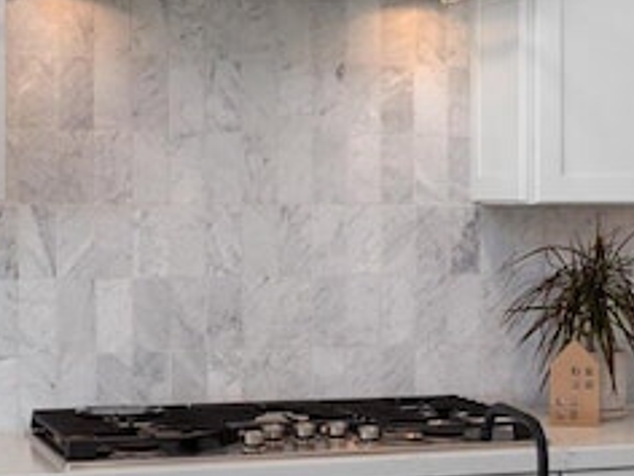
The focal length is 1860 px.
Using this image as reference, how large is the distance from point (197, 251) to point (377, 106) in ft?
1.64

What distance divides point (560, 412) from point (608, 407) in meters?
0.14

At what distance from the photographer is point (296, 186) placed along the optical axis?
395cm

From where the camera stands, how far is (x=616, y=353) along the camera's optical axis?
152 inches

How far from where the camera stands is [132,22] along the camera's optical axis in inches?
152

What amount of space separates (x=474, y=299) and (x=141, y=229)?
0.75m

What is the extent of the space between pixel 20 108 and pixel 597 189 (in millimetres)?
1175

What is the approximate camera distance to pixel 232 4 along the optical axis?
3902 millimetres

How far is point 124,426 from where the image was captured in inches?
138

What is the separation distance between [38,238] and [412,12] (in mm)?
930

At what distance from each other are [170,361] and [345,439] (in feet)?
1.95

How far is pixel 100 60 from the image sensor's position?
3.83 metres

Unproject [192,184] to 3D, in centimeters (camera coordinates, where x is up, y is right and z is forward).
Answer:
(11, -26, 389)

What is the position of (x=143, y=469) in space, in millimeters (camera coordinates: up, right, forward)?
(-394, -294, 3217)

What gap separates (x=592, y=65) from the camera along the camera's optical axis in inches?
148

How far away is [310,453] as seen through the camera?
3.34m

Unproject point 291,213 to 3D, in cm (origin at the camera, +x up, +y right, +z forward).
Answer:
(5, -5, 395)

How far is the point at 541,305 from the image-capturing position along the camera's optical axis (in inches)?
161
